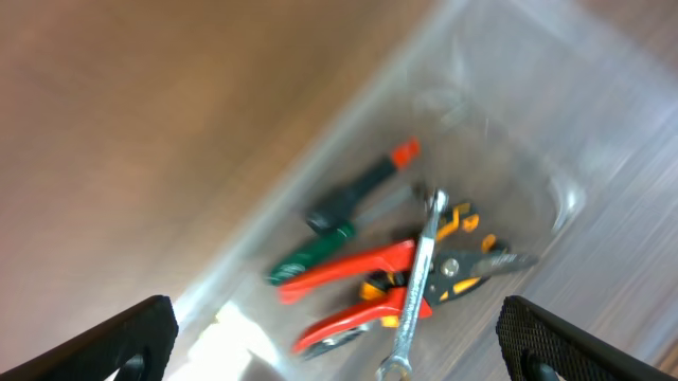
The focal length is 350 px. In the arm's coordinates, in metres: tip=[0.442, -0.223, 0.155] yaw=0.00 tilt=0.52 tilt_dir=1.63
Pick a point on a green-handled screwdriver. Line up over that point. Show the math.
Green-handled screwdriver: pixel (316, 250)
Where the gripper would land: (345, 250)
Offset right in the image ≈ -0.021 m
Offset up in the image ≈ 0.001 m
Image right, in the arm's axes = (cos(yaw), sin(yaw)) = (cos(0.00), sin(0.00)) = (1.000, 0.000)
Image up, in the arm's axes = (-sin(yaw), cos(yaw)) = (0.000, 1.000)
Move = offset right × image right + offset up × image up = -0.021 × (1.000, 0.000) + 0.001 × (0.000, 1.000) = (-0.021, 0.001) m
Goal = tip + move = (0.442, -0.223) + (-0.021, 0.001) = (0.421, -0.222) m
Distance to move = √((-0.021)² + 0.001²) = 0.021 m
Already lined up (within 0.02 m)? 0.021 ≥ 0.02, so no
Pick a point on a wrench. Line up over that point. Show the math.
Wrench: pixel (396, 363)
Where the gripper would land: (345, 250)
Offset right in the image ≈ 0.038 m
Offset up in the image ≈ -0.082 m
Image right, in the arm's axes = (cos(yaw), sin(yaw)) = (cos(0.00), sin(0.00)) = (1.000, 0.000)
Image up, in the arm's axes = (-sin(yaw), cos(yaw)) = (0.000, 1.000)
Move = offset right × image right + offset up × image up = 0.038 × (1.000, 0.000) + (-0.082) × (0.000, 1.000) = (0.038, -0.082) m
Goal = tip + move = (0.442, -0.223) + (0.038, -0.082) = (0.480, -0.305) m
Distance to move = √(0.038² + (-0.082)²) = 0.090 m
Already lined up (within 0.02 m)? 0.090 ≥ 0.02, so no
